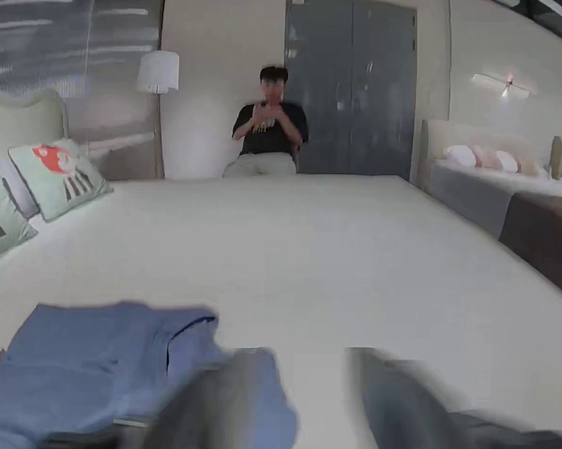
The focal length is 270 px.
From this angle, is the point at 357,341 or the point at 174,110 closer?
the point at 357,341

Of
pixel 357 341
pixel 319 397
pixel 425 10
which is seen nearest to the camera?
pixel 319 397

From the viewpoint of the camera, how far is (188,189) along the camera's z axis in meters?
1.124

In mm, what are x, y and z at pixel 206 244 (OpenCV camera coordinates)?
(-168, 44, 587)

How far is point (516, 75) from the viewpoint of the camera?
2170mm

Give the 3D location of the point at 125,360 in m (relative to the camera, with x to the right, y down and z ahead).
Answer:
(-0.196, 0.163, 0.269)

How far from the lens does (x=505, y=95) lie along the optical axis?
229.4 centimetres

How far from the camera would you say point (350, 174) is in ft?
9.419

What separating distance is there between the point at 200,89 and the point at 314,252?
2679 millimetres

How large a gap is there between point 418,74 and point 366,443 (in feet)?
10.621

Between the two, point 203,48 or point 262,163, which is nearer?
point 262,163

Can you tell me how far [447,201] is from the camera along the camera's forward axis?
217.3 centimetres

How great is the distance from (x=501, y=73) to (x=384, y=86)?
167.5 cm

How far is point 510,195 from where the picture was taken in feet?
4.323

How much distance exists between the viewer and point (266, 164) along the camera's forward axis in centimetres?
155.2

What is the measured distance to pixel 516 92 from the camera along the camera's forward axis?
2.248 m

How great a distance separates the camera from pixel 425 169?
8.567 feet

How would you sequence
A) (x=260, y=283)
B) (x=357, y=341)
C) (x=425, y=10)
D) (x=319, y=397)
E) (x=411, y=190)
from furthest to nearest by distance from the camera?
(x=425, y=10), (x=411, y=190), (x=260, y=283), (x=357, y=341), (x=319, y=397)

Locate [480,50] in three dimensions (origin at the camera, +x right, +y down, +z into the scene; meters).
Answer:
(2.311, -2.153, 2.162)

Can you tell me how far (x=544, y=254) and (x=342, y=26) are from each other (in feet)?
9.047

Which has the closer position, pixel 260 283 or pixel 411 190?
pixel 260 283

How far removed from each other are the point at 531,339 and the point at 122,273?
0.718 meters

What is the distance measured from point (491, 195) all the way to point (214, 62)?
2.851 m
